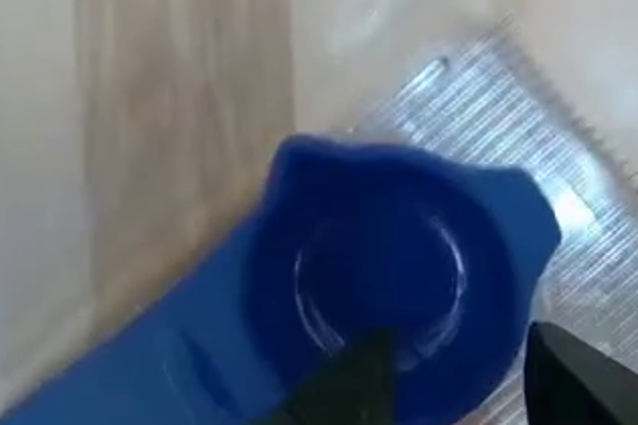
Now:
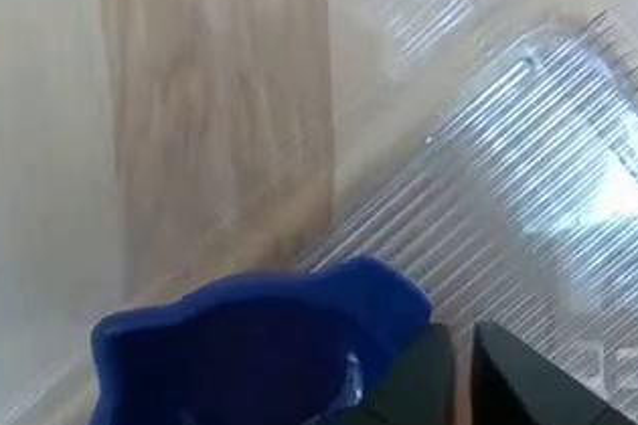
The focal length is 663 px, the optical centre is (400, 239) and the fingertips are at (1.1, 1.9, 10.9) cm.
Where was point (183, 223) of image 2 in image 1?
[146, 227]
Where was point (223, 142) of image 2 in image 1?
[190, 155]
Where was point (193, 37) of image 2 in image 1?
[162, 55]
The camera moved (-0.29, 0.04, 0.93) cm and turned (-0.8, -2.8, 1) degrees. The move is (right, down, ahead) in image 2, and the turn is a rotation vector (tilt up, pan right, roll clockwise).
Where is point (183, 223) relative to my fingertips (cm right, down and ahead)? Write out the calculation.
In image 1: (146, 227)
Lens distortion: small
With the camera's turn undone = (146, 227) rotated by (0.8, 2.8, -1) degrees = (182, 222)
Disparity in x = 182 - 183 = -1 px, too small to triangulate
Depth by eye ≈ 13.7 cm
Right of the camera = (x - centre x) · depth / focal length = (183 - 400) · 13.7 / 663 = -4.5 cm
Down from the camera = (y - centre y) · depth / focal length = (223 - 239) · 13.7 / 663 = -0.3 cm
Offset = (right, down, depth) - fingertips = (-4.5, -0.3, 13.7) - (1.1, 1.9, 10.9) = (-5.6, -2.2, 2.8) cm
Between the fingers? no
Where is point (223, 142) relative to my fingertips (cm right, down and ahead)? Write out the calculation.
In image 1: (190, 155)
Lens distortion: small
With the camera's turn undone = (190, 155) rotated by (0.8, 2.8, -1) degrees = (223, 150)
Disparity in y = 150 - 142 = 8 px, too small to triangulate
Depth by eye ≈ 13.5 cm
Right of the camera = (x - centre x) · depth / focal length = (223 - 400) · 13.5 / 663 = -3.6 cm
Down from the camera = (y - centre y) · depth / focal length = (142 - 239) · 13.5 / 663 = -2.0 cm
Offset = (right, down, depth) - fingertips = (-3.6, -2.0, 13.5) - (1.1, 1.9, 10.9) = (-4.7, -3.9, 2.6) cm
Between the fingers? no
